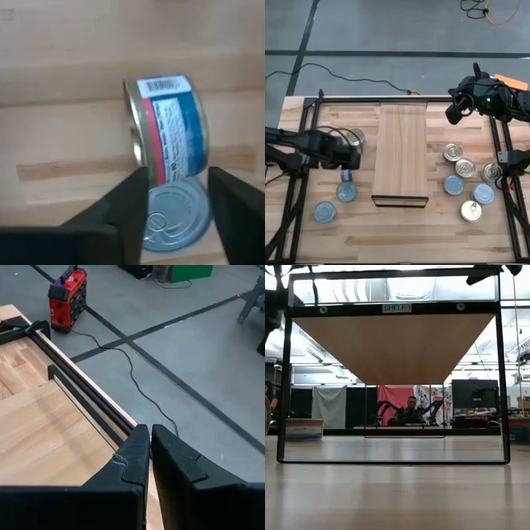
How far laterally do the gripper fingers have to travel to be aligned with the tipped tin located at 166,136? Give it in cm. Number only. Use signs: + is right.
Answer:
-0.5
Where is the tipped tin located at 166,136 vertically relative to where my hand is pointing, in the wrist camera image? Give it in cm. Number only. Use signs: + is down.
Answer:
-0.8
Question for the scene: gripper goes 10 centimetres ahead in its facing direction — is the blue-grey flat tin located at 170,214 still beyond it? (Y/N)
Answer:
N
